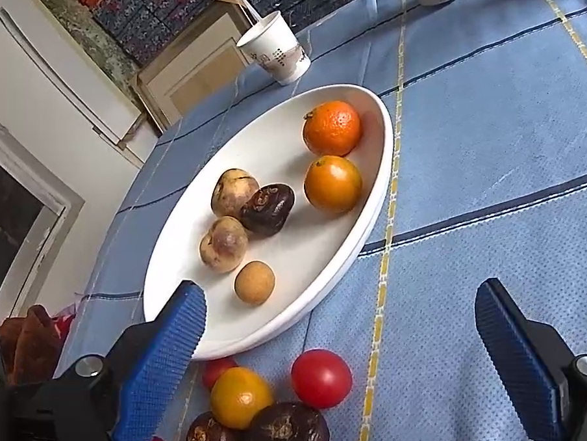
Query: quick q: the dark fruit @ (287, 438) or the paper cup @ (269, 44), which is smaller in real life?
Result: the dark fruit
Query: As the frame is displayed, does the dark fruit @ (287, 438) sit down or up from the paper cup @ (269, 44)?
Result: down
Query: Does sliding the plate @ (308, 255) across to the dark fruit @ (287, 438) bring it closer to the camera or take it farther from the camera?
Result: closer
